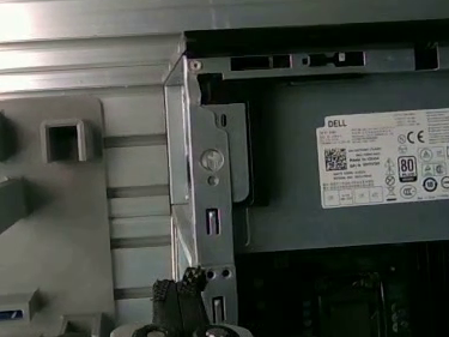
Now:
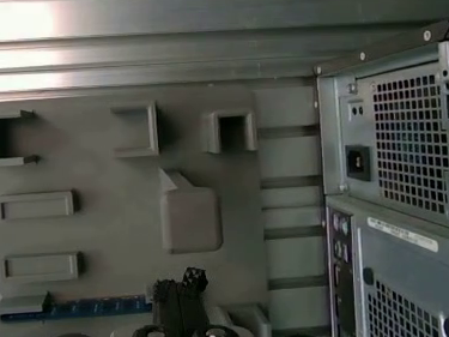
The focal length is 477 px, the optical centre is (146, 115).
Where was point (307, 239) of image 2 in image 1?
[154, 248]
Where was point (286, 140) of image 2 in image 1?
[136, 149]
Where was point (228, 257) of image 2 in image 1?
[73, 266]
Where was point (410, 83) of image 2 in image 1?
hidden
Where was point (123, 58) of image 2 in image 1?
out of view
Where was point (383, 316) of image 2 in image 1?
hidden
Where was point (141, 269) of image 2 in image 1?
out of view
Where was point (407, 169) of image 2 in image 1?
hidden
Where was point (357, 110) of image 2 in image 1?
hidden
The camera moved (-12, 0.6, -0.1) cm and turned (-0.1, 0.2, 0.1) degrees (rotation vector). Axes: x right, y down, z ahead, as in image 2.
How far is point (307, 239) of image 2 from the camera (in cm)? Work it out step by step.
Same point in image 1: (154, 248)
Lens distortion: small
Corrected for the turn = (154, 248) rotated by (0.1, -0.2, -0.1) degrees = (153, 247)
Parallax in x = 153 − 307 = -154 px
Pixels from centre = 153 − 146 = 7 px
Depth = (focal length × move right − pixels from centre × move ahead) ÷ parallax = (477 × (-12) − 7 × (-0.1)) ÷ (-154) = (-5724 − (-0.7)) ÷ (-154) = -5723.3 ÷ (-154) = 37.2 cm
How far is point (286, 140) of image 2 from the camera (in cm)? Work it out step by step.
Same point in image 1: (136, 149)
Lens distortion: small
Corrected for the turn = (136, 149) rotated by (0.1, -0.2, -0.1) degrees = (134, 148)
Parallax in x = 134 − 286 = -152 px
Pixels from centre = 134 − 146 = -12 px
Depth = (focal length × move right − pixels from centre × move ahead) ÷ parallax = (477 × (-12) − (-12) × (-0.1)) ÷ (-152) = (-5724 − 1.2) ÷ (-152) = -5725.2 ÷ (-152) = 37.7 cm
